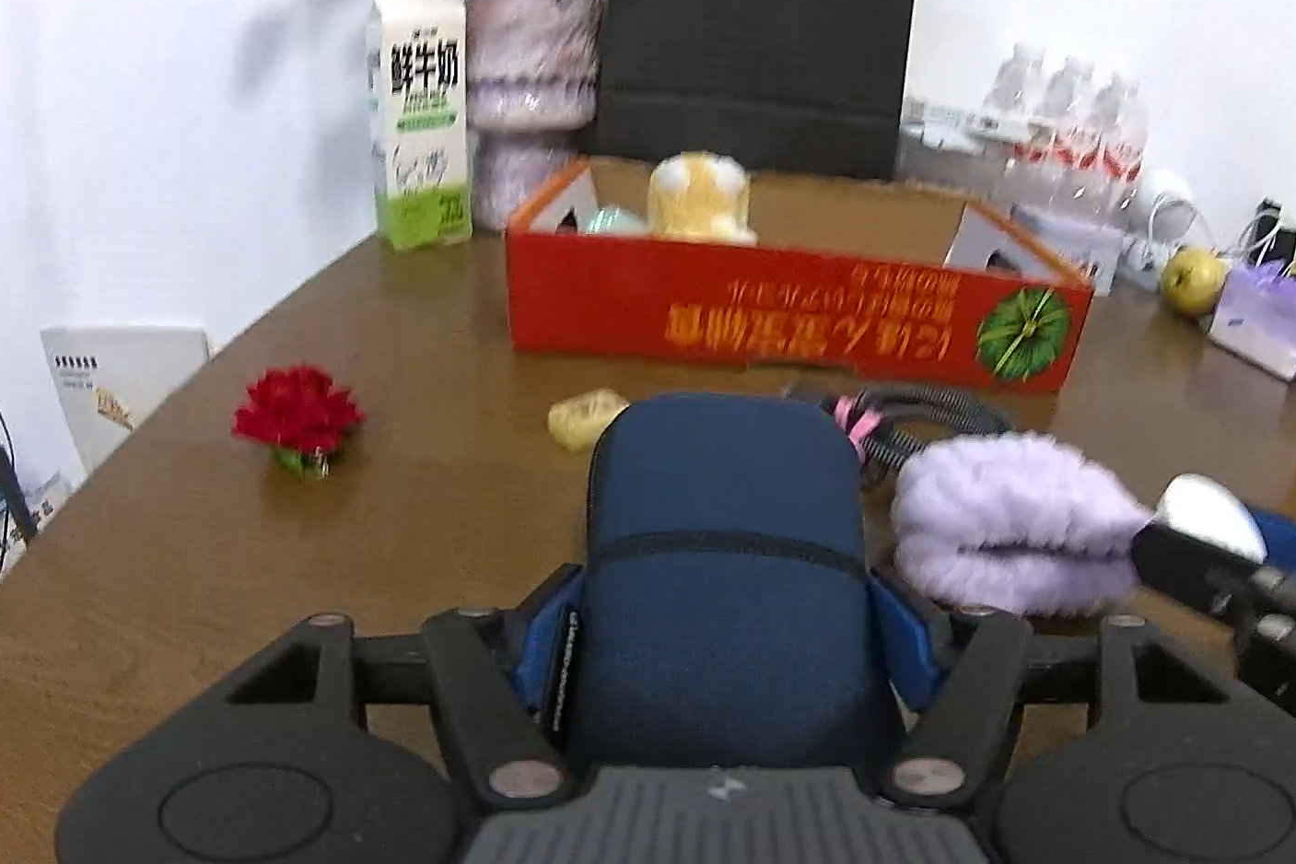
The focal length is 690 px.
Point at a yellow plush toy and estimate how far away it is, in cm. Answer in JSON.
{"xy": [698, 192], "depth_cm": 37.5}
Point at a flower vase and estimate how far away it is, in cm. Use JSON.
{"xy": [530, 17], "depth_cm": 46.7}
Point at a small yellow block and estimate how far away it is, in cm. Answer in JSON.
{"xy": [576, 421], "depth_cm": 28.9}
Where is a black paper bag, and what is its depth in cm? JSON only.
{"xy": [760, 9], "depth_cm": 48.7}
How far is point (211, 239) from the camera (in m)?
0.65
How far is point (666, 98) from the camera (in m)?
0.52
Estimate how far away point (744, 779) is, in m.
0.06
